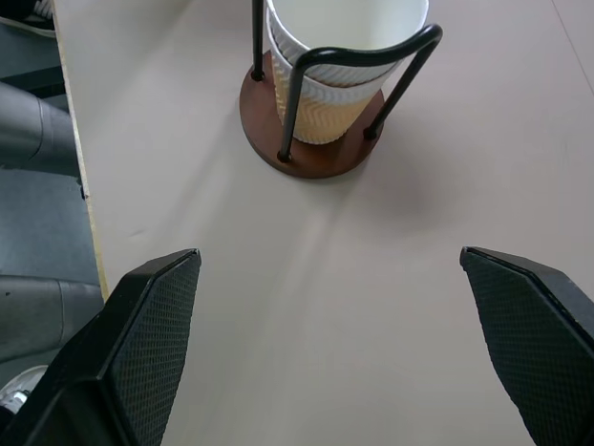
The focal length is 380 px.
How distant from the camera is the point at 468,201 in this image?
10.81 inches

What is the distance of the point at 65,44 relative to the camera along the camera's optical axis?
0.851 ft

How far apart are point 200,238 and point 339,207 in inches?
3.79

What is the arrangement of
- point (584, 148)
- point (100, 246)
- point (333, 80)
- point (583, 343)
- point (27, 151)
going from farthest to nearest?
point (27, 151) > point (584, 148) > point (100, 246) > point (333, 80) > point (583, 343)

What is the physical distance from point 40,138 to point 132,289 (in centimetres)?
46.5

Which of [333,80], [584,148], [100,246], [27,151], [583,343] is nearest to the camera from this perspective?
[583,343]

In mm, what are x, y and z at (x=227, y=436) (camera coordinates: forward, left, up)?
(220, 41, -126)

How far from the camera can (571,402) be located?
0.207ft

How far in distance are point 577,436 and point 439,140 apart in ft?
0.81

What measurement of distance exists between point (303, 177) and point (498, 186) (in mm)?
148

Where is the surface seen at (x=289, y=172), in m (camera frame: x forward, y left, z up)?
(0.254, 0.005, 0.034)

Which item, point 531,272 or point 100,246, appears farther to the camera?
point 100,246

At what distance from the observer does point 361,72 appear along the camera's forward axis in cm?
16.4

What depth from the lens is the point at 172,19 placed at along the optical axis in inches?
10.99

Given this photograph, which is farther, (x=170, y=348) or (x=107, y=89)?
(x=107, y=89)

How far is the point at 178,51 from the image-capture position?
276mm

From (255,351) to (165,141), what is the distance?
0.507ft

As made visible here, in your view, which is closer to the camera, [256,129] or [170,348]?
[170,348]

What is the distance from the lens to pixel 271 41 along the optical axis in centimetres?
18.2

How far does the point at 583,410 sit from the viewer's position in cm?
6.2

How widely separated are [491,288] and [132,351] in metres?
0.08

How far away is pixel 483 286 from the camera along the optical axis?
94 mm

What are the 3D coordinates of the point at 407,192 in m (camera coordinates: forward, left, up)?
(0.268, -0.078, 0.022)
